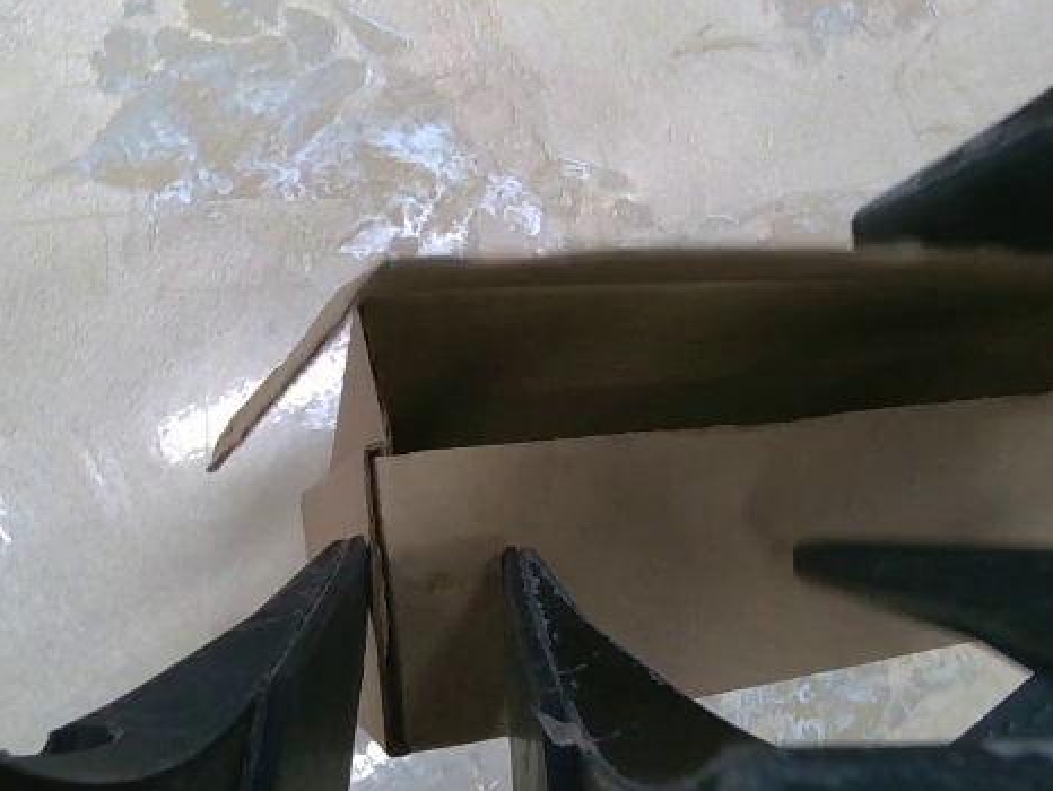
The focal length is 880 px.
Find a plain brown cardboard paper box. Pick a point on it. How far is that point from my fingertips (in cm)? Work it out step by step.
Where the fingertips would meet: pixel (433, 566), depth ≈ 14.8 cm
Plain brown cardboard paper box: pixel (631, 346), depth ≈ 18.7 cm
Forward = object depth - fingertip depth = 18.7 - 14.8 = 3.9 cm
Right of the fingertips ≈ 4.0 cm
Down from the fingertips ≈ -4.0 cm
Distance = √(forward² + right² + down²) = √(3.9² + 4.0² + (-4.0)²) = 6.9 cm
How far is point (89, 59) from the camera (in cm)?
23.4
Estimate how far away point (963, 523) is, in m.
0.179
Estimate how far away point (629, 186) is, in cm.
27.4
